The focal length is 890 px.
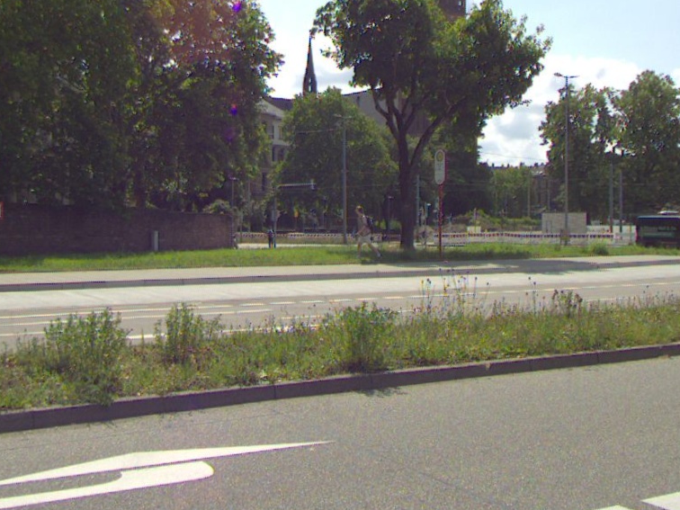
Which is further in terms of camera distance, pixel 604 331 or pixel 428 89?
pixel 428 89

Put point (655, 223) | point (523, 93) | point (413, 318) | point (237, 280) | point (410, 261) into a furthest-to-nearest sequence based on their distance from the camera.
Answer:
point (655, 223), point (523, 93), point (410, 261), point (237, 280), point (413, 318)

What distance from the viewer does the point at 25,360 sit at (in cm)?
729

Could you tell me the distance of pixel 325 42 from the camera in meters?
34.7

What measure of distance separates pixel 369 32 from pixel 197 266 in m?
15.0

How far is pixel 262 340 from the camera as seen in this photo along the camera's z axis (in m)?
8.37

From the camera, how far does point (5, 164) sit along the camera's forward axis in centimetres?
3559

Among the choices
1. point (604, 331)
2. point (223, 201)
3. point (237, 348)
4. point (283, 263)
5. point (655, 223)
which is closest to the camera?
point (237, 348)

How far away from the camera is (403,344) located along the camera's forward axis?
8.63 meters

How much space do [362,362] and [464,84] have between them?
27.3 metres

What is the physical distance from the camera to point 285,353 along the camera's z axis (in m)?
8.00

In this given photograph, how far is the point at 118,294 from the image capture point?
17.4 metres

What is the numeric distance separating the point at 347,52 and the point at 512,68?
6397mm

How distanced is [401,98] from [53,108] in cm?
1551

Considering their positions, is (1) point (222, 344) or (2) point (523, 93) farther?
(2) point (523, 93)

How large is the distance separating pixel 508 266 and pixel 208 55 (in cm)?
2437

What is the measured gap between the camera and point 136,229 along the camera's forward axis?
47401 millimetres

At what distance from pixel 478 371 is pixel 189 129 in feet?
118

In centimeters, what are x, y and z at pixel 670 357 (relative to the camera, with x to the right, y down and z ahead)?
(335, 100, 965)

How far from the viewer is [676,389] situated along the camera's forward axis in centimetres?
799

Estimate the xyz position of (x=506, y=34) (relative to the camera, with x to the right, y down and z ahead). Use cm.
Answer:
(631, -820, 3491)

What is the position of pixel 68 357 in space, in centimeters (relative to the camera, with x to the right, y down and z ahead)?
(-215, 78, 684)

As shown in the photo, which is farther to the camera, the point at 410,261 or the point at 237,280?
the point at 410,261
